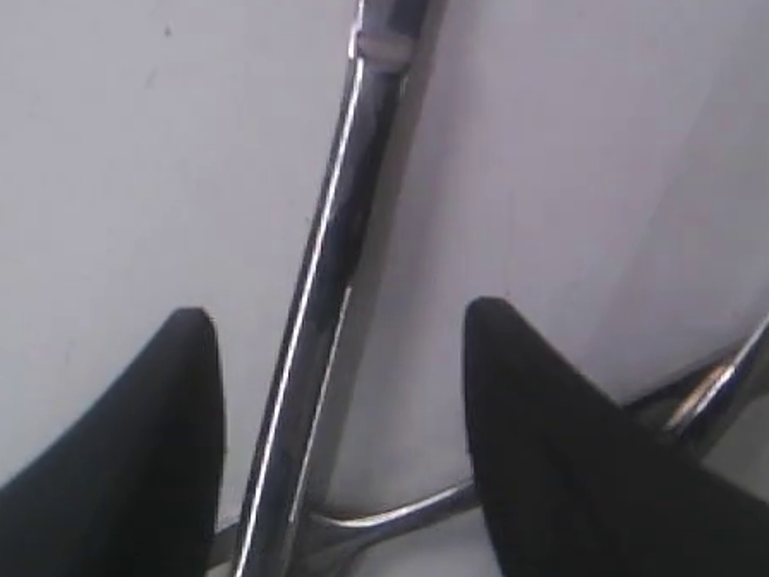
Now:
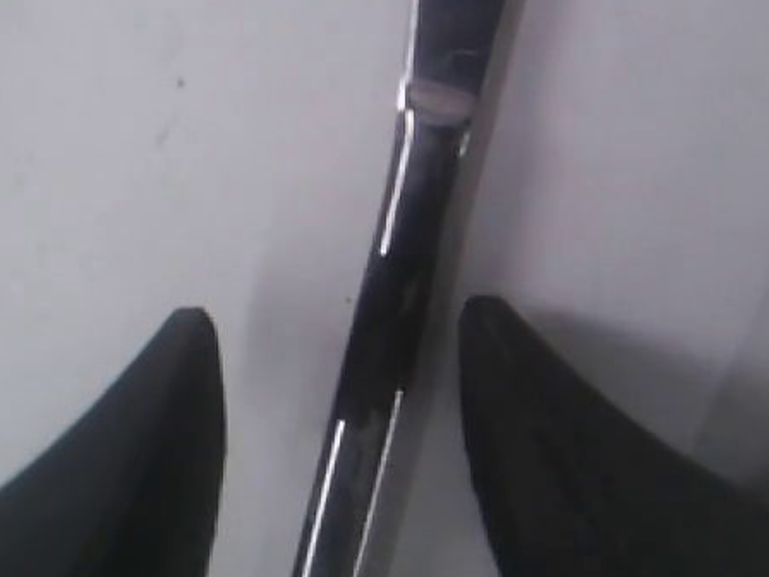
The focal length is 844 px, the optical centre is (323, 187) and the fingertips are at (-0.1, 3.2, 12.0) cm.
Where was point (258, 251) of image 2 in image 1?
[231, 179]
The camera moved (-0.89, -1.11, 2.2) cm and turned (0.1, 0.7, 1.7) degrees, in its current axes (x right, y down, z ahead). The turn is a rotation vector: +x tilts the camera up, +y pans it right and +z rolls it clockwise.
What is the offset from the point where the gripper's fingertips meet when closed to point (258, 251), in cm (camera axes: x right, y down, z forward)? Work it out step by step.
Same point in image 1: (231, 179)
Lens distortion: small
With the camera's turn undone = (231, 179) rotated by (-0.1, -0.7, -1.7) degrees = (220, 183)
Parallax in y = 183 − 251 = -68 px
Pixels from centre = 183 − 187 = -4 px
Depth = (focal length × move down − pixels from centre × move ahead) ÷ parallax = (844 × (-1.11) − (-4) × 2.2) ÷ (-68) = (-936.84 − (-8.8)) ÷ (-68) = -928.04 ÷ (-68) = 13.6 cm
Right of the camera = (x − centre x) × depth ÷ focal length = (258 − 323) × 13.6 ÷ 844 = -1.0 cm
Down from the camera = (y − centre y) × depth ÷ focal length = (251 − 187) × 13.6 ÷ 844 = 1.0 cm
From the fingertips = (right, down, depth) − fingertips = (-1.0, 1.0, 13.6) − (-0.1, 3.2, 12.0) = (-0.9, -2.2, 1.6) cm
Is that point where the fingertips would close? no
